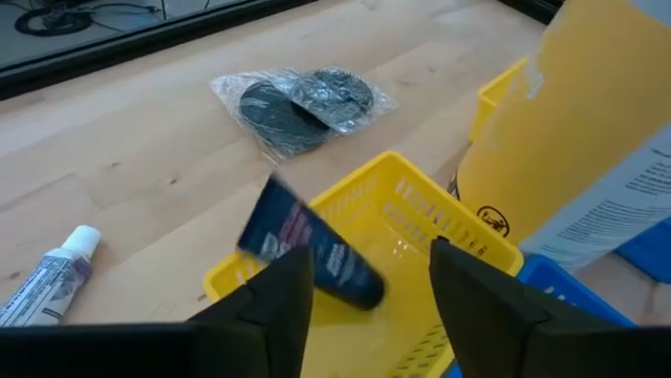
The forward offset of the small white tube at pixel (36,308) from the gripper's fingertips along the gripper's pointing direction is 56 millimetres.
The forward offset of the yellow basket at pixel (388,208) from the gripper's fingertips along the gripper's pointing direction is 144 millimetres.
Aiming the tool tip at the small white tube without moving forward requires 178 millimetres left and 68 millimetres down.
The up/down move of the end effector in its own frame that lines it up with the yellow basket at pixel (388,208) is 45 millimetres down.
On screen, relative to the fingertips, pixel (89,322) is lower.
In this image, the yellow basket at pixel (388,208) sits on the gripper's right.
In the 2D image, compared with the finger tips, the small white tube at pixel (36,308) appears lower.
